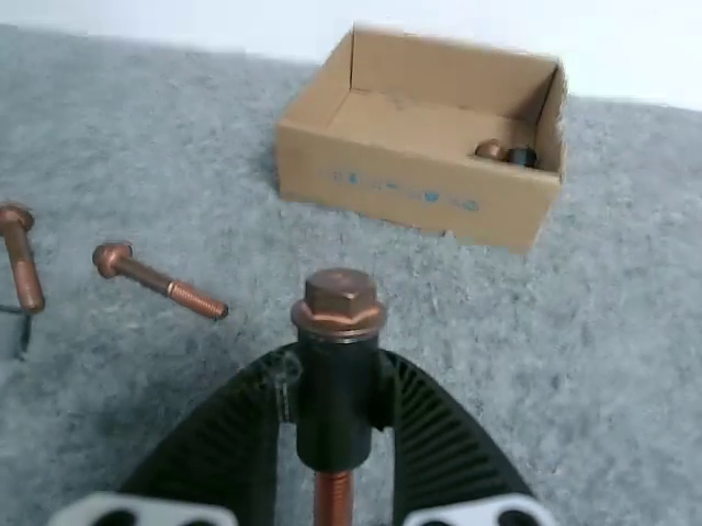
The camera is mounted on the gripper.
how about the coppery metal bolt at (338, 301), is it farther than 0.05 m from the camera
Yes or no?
Yes
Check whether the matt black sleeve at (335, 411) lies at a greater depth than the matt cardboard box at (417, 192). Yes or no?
No
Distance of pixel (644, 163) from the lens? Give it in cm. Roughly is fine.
35 cm
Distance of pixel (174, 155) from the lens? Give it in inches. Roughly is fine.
13 in
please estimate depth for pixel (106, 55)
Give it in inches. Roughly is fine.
17 in
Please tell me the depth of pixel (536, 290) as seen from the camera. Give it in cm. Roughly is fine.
26 cm
